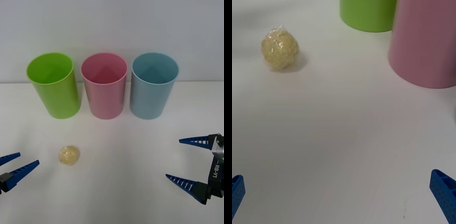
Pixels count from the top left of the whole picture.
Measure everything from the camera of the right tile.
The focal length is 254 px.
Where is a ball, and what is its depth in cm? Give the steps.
Pixel: (281, 49)
Edges: (266, 63), (293, 36)
Size in the image = √((293 - 266)² + (63 - 36)²) = 38 px
Real size ≈ 6.4 cm
Distance from the camera = focal length · real size / size in the image = 254 · 6.4 / 38 = 42.8 cm
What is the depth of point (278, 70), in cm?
44.6
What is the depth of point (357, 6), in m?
0.502
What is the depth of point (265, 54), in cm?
42.0
